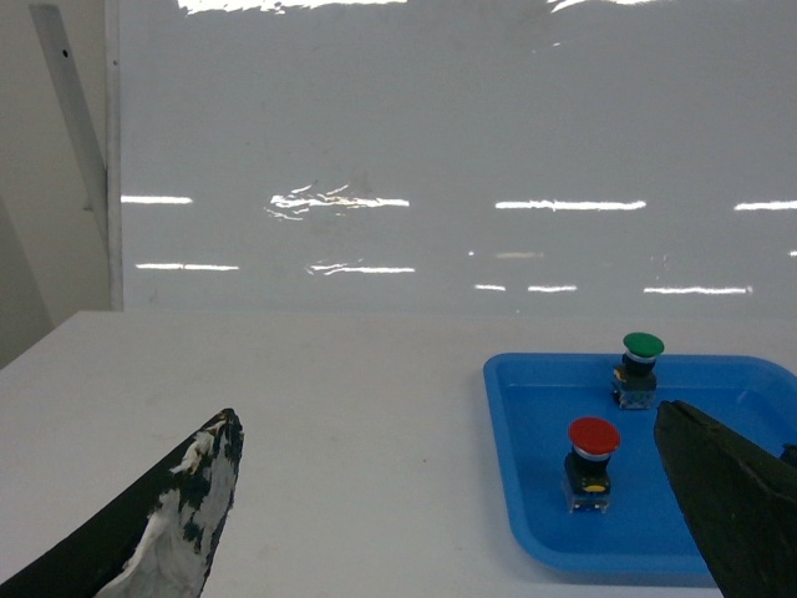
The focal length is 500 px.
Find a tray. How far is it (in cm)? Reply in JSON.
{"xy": [512, 497], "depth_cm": 39.3}
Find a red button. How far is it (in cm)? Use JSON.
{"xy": [595, 436], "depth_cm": 38.6}
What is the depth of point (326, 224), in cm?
72.1
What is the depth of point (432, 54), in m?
0.680
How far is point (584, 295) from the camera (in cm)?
71.8
